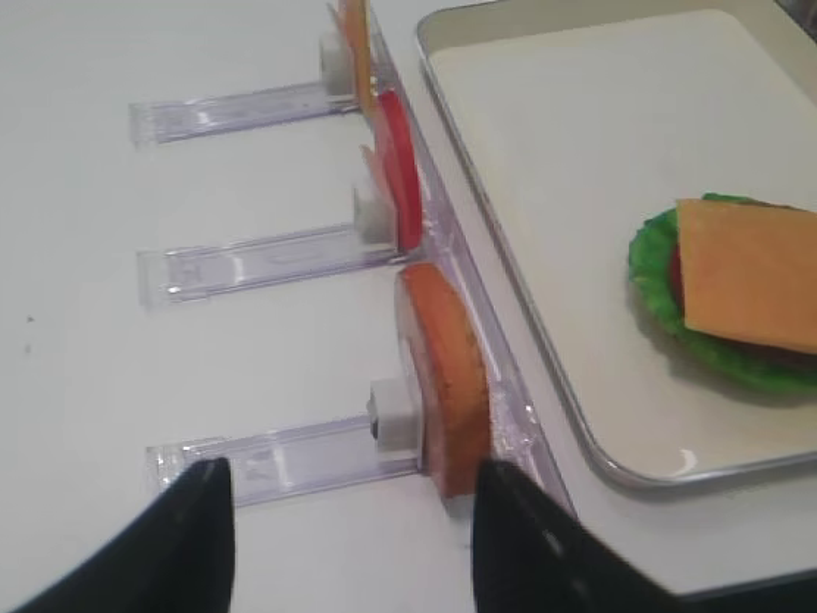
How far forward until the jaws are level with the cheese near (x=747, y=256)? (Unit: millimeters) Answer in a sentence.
The fingertips would draw level with the cheese near (x=747, y=256) after a forward move of 225 millimeters.
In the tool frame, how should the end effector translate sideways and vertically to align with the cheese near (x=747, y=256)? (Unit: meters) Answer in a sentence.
Aligning the claw with the cheese near (x=747, y=256) in the gripper's own frame takes 0.189 meters to the right and 0.027 meters down.
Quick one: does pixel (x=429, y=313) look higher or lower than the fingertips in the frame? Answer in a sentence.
In the frame, pixel (x=429, y=313) appears higher than the fingertips.
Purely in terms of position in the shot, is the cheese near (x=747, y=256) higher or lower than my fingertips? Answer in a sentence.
In the shot, the cheese near (x=747, y=256) appears higher than the fingertips.
